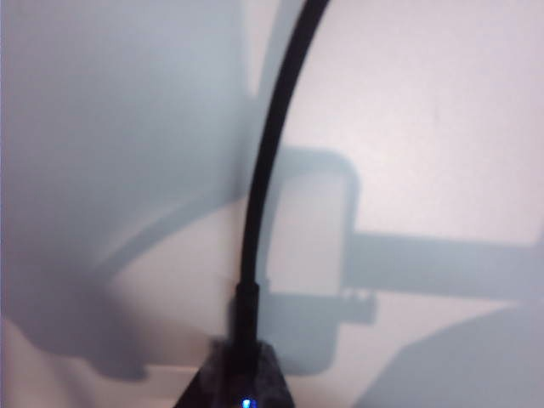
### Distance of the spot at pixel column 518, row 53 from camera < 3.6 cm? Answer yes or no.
no

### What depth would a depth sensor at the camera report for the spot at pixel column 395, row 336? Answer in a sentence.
The spot at pixel column 395, row 336 is at a depth of 9.6 cm.

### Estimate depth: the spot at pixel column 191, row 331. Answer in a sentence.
The picture puts the spot at pixel column 191, row 331 at a depth of 9.8 cm.

